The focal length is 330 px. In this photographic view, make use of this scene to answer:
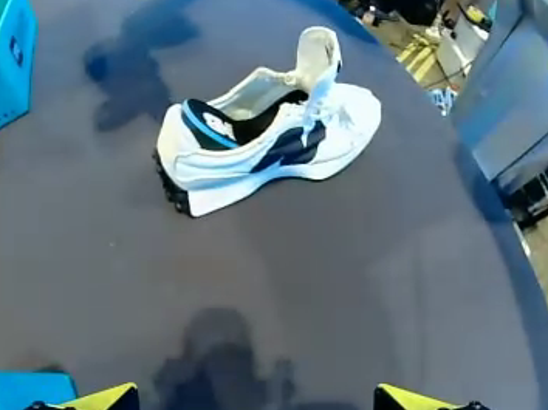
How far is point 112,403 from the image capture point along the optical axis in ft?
0.230

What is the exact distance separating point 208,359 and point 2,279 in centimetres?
27.6

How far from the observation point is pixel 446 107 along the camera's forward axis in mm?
1120

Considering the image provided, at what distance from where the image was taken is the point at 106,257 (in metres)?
0.322

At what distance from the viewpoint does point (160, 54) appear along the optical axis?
0.483m

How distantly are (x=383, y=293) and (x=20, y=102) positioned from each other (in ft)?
1.920

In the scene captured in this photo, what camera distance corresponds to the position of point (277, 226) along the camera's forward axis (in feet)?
1.196

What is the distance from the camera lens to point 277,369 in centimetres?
29.4

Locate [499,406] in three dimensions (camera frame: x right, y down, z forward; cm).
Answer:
(30.7, 24.5, 29.4)

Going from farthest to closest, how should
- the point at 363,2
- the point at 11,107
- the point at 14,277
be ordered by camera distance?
the point at 363,2, the point at 11,107, the point at 14,277

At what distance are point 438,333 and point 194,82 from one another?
47.2 cm

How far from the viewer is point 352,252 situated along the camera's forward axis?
1.188 ft

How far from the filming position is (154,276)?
32.0 cm

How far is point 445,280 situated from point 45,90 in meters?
0.667

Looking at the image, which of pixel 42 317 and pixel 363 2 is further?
pixel 363 2

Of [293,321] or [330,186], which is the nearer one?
[293,321]

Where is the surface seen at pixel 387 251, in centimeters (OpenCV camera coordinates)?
(13.5, 5.1, 37.0)

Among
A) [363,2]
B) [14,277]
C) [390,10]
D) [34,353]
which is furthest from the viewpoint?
[390,10]

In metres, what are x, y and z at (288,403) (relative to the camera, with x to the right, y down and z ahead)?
(0.016, 0.193, 0.279)

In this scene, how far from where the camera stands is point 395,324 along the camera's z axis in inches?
13.01

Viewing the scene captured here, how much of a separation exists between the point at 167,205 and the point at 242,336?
0.553ft

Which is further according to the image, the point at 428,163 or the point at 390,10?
the point at 390,10

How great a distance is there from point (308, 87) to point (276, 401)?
327mm
